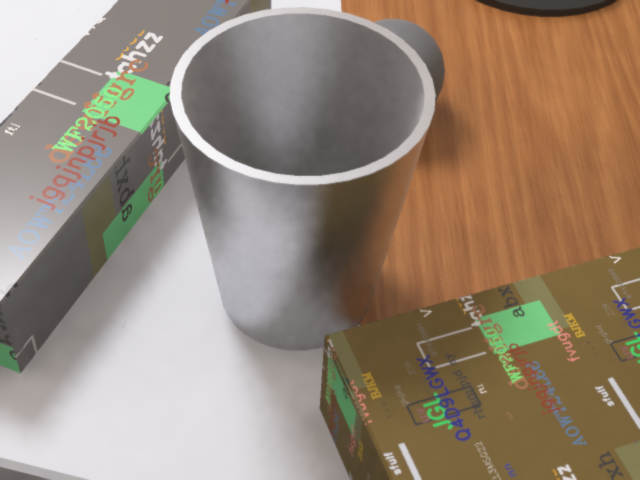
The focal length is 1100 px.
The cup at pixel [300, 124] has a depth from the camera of 35 cm.
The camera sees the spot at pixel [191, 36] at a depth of 40 cm.
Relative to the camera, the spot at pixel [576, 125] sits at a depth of 43 cm.
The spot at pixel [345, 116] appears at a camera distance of 35 cm.
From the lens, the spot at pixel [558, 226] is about 40 cm away.
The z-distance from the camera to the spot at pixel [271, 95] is 34 cm.
